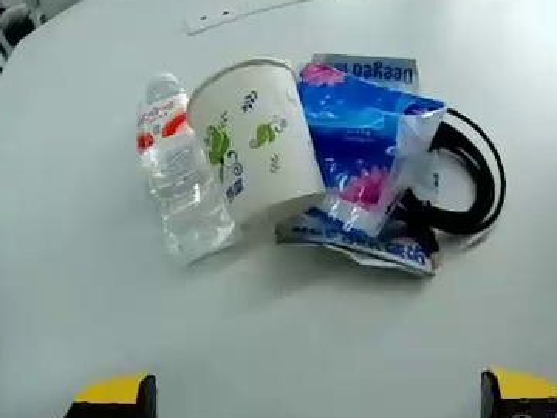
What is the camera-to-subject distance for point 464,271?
193 mm

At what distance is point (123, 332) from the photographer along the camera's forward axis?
0.202 meters

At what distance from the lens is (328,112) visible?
0.222 meters

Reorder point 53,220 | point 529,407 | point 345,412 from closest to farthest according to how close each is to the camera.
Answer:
point 529,407
point 345,412
point 53,220

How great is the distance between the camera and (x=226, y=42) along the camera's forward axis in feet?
1.207

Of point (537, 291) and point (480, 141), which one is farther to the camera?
point (480, 141)

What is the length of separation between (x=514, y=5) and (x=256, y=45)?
532 mm

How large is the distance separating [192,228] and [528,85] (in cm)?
39.7

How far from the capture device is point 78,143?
12.29 inches

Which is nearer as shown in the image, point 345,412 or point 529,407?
point 529,407

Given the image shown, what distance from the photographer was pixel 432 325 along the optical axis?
179mm

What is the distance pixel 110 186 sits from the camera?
10.64 inches

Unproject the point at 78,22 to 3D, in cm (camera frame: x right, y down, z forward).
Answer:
(-47.1, -42.9, 55.5)

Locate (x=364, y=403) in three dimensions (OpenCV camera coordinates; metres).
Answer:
(0.047, 0.113, 0.162)

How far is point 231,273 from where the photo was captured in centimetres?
21.5

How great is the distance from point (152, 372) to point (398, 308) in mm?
166

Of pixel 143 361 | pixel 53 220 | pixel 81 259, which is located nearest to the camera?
pixel 143 361

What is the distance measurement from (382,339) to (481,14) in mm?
525

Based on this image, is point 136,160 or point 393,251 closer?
point 393,251

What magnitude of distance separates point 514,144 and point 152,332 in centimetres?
34.1

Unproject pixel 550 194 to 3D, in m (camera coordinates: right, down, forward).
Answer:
(0.235, -0.018, 0.214)

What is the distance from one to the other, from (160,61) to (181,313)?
316 millimetres

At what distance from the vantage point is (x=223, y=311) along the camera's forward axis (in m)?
0.202
